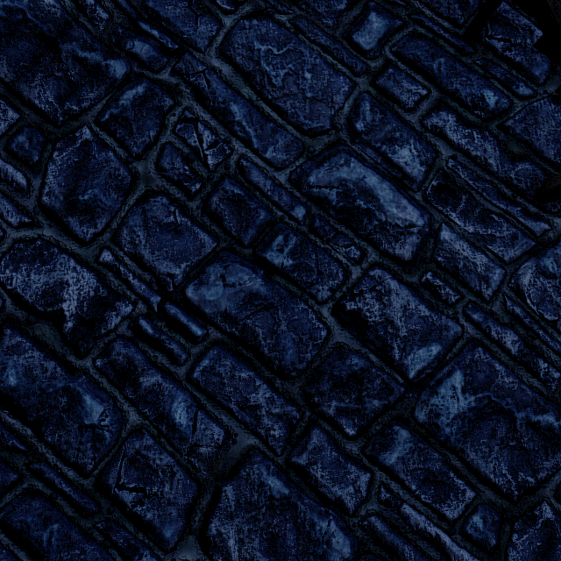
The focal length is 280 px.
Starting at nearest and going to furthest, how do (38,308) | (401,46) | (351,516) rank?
(351,516), (38,308), (401,46)

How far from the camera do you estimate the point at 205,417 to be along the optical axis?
2.17 metres

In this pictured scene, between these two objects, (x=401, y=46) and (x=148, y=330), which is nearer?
(x=148, y=330)

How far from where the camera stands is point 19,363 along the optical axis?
7.28 feet

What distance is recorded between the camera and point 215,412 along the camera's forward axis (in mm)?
2176

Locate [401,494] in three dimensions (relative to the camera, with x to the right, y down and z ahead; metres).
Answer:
(0.91, 1.62, 2.12)

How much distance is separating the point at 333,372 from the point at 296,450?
659 mm

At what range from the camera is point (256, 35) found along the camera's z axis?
2.42 metres

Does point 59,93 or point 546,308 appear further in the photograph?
point 59,93

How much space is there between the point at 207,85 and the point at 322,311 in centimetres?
214

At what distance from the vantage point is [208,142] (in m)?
2.35

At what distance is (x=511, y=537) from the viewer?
6.85ft

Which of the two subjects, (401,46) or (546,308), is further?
(401,46)

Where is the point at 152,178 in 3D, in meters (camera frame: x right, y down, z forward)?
(-1.06, -0.85, 2.33)

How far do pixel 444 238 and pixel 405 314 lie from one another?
694mm

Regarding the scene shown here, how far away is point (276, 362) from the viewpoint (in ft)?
7.22

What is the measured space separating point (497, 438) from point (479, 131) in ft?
8.07

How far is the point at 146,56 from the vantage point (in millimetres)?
2414

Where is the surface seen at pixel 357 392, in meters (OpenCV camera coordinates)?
(0.60, 0.87, 2.18)

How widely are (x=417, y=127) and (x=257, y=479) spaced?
3.10m

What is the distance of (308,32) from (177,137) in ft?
4.74

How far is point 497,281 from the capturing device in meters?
2.24

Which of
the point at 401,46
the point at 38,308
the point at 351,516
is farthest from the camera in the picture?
the point at 401,46
